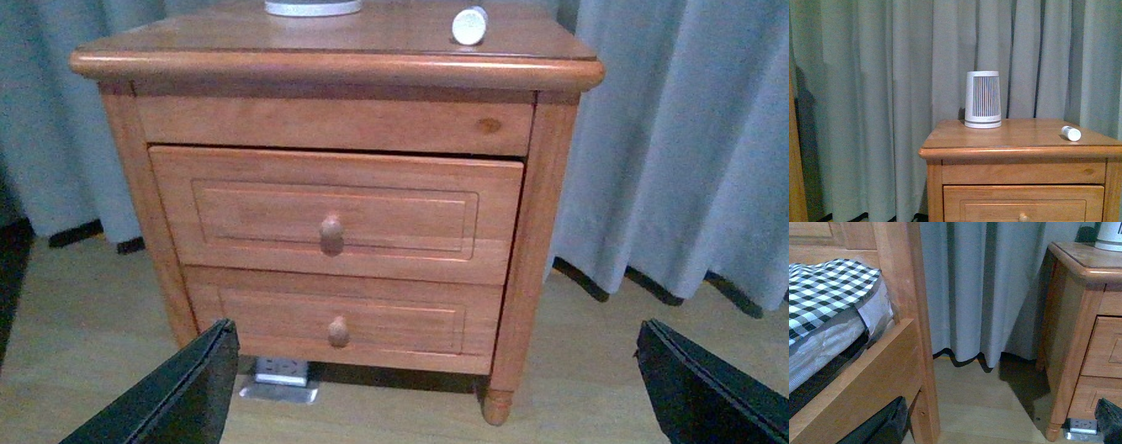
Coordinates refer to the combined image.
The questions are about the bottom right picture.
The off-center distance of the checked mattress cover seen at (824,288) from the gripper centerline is 21.7 centimetres left.
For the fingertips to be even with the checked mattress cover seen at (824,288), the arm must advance 24.5 centimetres.
